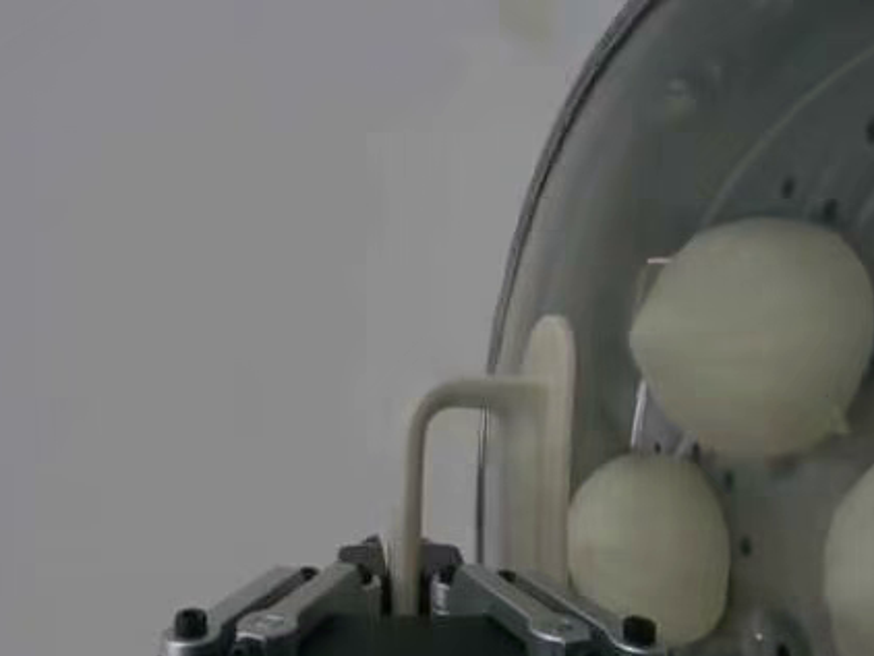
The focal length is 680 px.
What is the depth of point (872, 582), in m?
0.138
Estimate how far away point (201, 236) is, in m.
0.525
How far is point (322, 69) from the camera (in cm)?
52.3
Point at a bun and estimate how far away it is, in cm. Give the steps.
Position in the image: (754, 334)
Edge pixels: (718, 452), (787, 220)
Size in pixels = √((787 - 718)² + (452 - 220)²) = 242 px
Physical size ≈ 7.6 cm
Distance = focal length × physical size / size in pixels = 680 × 7.6 / 242 = 21.4 cm
